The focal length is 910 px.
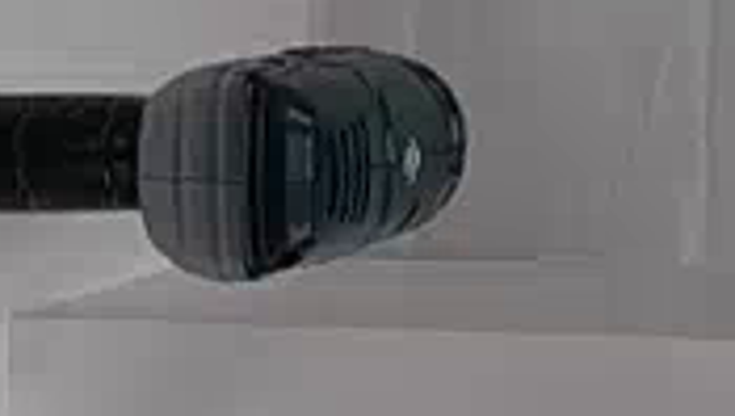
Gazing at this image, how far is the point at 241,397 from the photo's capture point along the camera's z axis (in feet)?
1.125

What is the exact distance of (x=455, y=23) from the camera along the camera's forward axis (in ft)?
2.956

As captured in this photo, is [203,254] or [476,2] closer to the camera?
[203,254]

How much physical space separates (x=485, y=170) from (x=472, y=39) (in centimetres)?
12.9

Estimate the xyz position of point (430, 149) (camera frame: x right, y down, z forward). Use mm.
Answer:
(15, -14, 213)

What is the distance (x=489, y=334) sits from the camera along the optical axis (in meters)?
0.332

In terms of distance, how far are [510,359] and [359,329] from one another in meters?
0.057

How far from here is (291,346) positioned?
1.116 ft

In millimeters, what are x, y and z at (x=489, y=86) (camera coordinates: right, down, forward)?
(120, -120, 899)

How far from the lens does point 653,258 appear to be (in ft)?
2.909

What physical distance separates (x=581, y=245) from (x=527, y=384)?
0.584 metres

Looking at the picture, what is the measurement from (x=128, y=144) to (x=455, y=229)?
71.6 cm

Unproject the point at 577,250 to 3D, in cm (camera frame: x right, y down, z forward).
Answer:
(20.6, 4.2, 89.5)

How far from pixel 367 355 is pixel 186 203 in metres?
0.184

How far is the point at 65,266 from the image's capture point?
40.2 cm

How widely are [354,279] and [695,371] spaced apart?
20.3 cm

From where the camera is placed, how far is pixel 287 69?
17.7cm

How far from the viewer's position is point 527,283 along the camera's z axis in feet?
1.593

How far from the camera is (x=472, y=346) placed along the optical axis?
33.2cm
